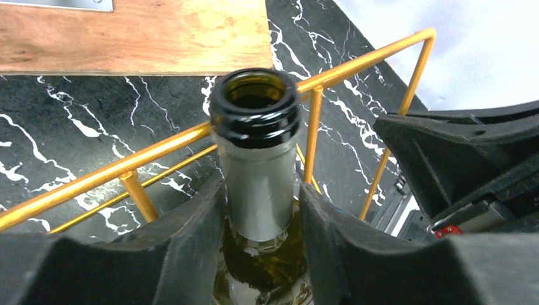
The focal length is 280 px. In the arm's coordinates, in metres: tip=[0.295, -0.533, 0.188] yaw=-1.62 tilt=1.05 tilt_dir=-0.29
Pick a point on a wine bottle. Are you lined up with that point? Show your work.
Wine bottle: at (255, 114)
Going straight down, the gripper lands at: (260, 187)
Offset right in the image ≈ -0.027 m
Offset up in the image ≈ 0.022 m
Image right, in the arm's axes = (cos(yaw), sin(yaw)) = (cos(-1.62), sin(-1.62)) = (-0.049, -0.999)
Image up, in the arm's axes = (-sin(yaw), cos(yaw)) = (0.999, -0.049)
Move = offset right × image right + offset up × image up = -0.027 × (-0.049, -0.999) + 0.022 × (0.999, -0.049) = (0.023, 0.026) m
Goal = tip + move = (0.295, -0.533) + (0.023, 0.026) = (0.318, -0.507) m
Length of the move = √(0.023² + 0.026²) = 0.035 m
Lined up (within 0.02 m)? 0.035 ≥ 0.02, so no
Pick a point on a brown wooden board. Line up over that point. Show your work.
Brown wooden board: at (161, 37)
Going straight down, the gripper lands at: (260, 187)
Offset right in the image ≈ -0.053 m
Offset up in the image ≈ 0.156 m
Image right, in the arm's axes = (cos(yaw), sin(yaw)) = (cos(-1.62), sin(-1.62)) = (-0.049, -0.999)
Image up, in the arm's axes = (-sin(yaw), cos(yaw)) = (0.999, -0.049)
Move = offset right × image right + offset up × image up = -0.053 × (-0.049, -0.999) + 0.156 × (0.999, -0.049) = (0.158, 0.045) m
Goal = tip + move = (0.295, -0.533) + (0.158, 0.045) = (0.453, -0.488) m
Length of the move = √(0.158² + 0.045²) = 0.164 m
Already lined up (within 0.02 m)? 0.164 ≥ 0.02, so no
